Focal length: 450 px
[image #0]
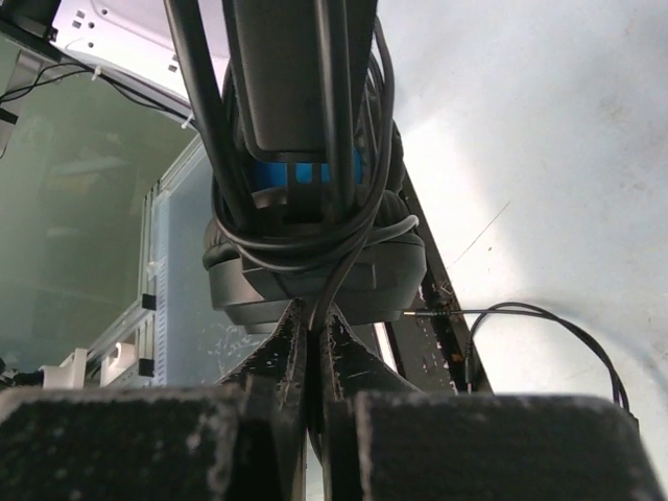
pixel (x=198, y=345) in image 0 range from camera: 64.5 centimeters
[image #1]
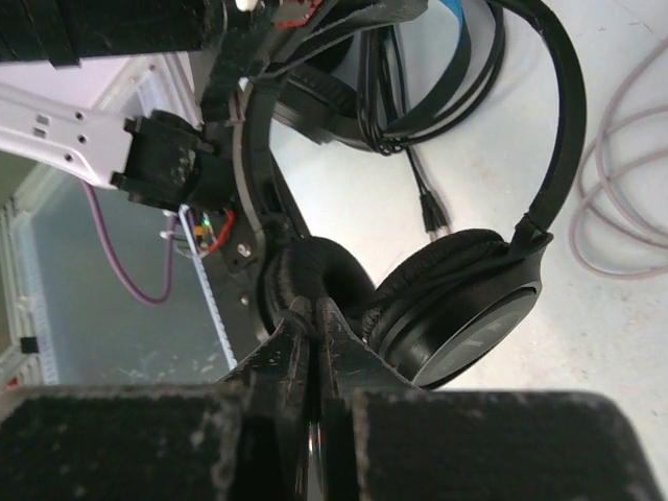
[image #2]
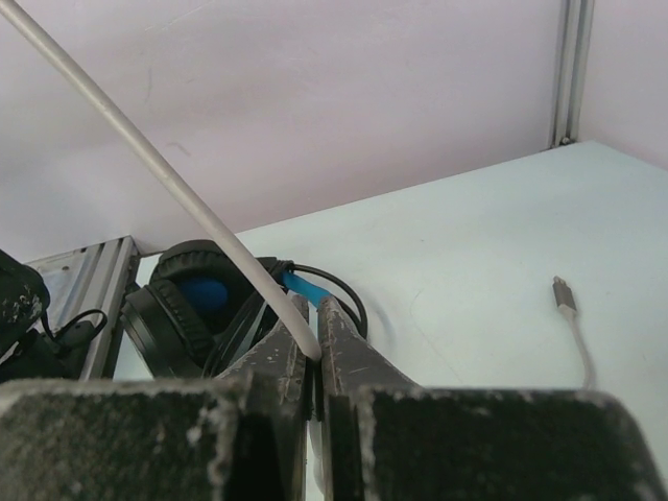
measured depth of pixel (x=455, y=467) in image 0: 3.1 centimeters
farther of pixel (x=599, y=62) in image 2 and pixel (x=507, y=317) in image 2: Pixel (x=599, y=62) in image 2
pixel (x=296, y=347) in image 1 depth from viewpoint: 9.8 centimeters
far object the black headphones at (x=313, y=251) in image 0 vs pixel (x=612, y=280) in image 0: Pixel (x=612, y=280) in image 0
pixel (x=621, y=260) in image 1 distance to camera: 31.4 centimeters
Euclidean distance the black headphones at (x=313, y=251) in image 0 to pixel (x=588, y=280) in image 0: 25.1 centimeters
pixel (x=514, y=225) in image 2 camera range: 54.5 centimeters
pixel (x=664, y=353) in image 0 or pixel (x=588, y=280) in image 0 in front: Pixel (x=664, y=353) in image 0
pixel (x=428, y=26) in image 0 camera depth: 50.0 centimeters
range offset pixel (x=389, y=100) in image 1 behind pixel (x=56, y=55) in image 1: 30.1 centimeters
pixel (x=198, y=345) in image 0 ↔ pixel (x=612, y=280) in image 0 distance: 52.6 centimeters
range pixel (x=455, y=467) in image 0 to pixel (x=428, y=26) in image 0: 54.6 centimeters
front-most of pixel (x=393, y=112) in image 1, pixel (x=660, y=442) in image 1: Pixel (x=660, y=442) in image 1
